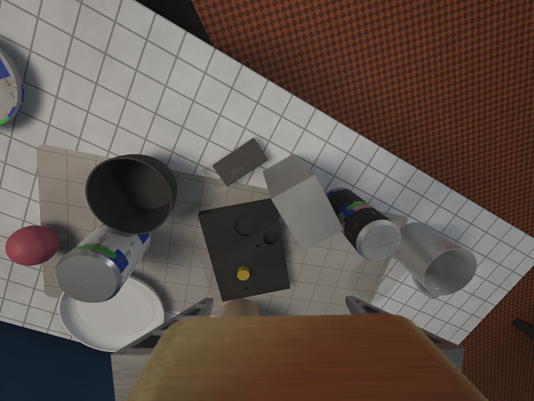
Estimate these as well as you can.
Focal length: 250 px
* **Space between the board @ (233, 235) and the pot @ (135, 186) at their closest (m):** 0.039
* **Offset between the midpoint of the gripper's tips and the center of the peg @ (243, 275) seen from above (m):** 0.148
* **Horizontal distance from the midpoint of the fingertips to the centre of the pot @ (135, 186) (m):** 0.160
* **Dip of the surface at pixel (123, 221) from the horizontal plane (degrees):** 85
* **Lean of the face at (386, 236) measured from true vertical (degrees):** 90
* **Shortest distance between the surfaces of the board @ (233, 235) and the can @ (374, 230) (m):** 0.075
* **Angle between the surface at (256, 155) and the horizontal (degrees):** 0
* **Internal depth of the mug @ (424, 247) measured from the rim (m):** 0.088
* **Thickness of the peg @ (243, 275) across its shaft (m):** 0.020
